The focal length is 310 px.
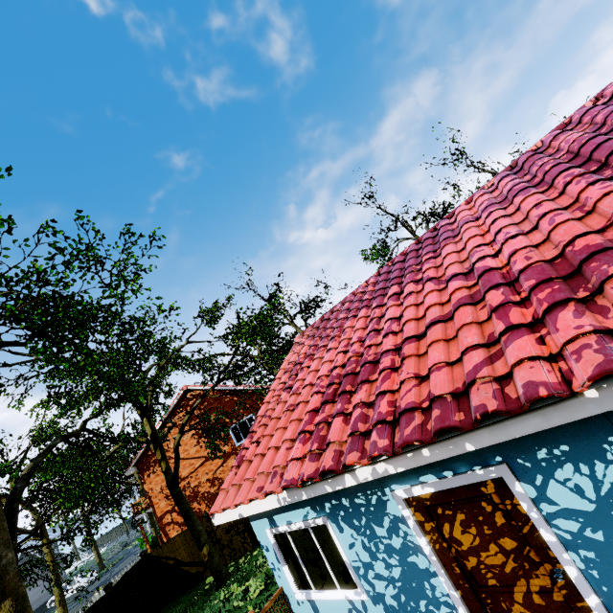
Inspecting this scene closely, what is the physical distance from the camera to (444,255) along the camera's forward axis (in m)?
6.29

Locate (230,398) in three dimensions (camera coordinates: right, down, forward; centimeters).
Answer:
(-555, 673, 2233)

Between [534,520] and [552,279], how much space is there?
2.80 meters

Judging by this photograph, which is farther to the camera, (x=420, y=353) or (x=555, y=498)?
(x=420, y=353)

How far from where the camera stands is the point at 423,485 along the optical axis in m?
4.28

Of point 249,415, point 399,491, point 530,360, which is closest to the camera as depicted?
point 530,360

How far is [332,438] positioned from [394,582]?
245cm

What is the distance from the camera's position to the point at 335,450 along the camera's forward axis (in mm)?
4707

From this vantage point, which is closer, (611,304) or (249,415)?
(611,304)

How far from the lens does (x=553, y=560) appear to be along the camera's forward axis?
3.49 m

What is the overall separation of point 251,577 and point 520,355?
1398cm

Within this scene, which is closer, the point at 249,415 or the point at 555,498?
the point at 555,498

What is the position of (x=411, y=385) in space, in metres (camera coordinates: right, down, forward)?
(1.48, 1.11, 4.32)

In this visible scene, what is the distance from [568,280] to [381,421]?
2.86 metres

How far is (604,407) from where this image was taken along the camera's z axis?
257 cm

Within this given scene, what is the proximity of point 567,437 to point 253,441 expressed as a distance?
624cm

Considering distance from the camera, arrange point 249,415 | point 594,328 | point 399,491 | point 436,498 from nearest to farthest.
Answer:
point 594,328 < point 436,498 < point 399,491 < point 249,415

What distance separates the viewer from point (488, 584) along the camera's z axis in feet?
13.1

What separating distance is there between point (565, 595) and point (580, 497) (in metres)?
1.25

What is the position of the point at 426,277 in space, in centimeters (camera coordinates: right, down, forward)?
(245, -59, 624)

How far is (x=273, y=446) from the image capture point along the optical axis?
21.3 feet

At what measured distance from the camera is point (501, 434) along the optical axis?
10.1 ft

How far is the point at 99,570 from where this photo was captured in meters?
36.1
